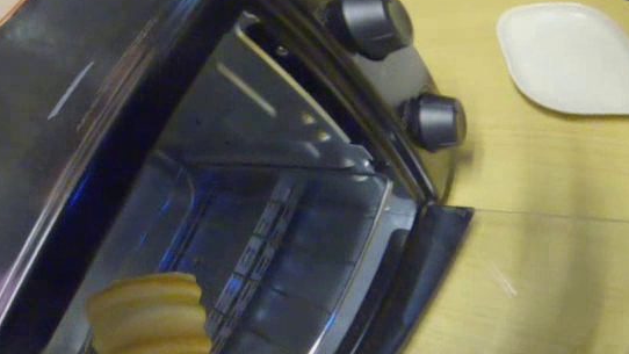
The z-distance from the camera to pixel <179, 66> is 4 inches.
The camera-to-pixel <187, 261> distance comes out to 12 inches.
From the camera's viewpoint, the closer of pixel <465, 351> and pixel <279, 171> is pixel <465, 351>.
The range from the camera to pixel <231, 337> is 9 inches.
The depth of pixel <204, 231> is 12 inches.
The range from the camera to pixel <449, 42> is 13 inches.
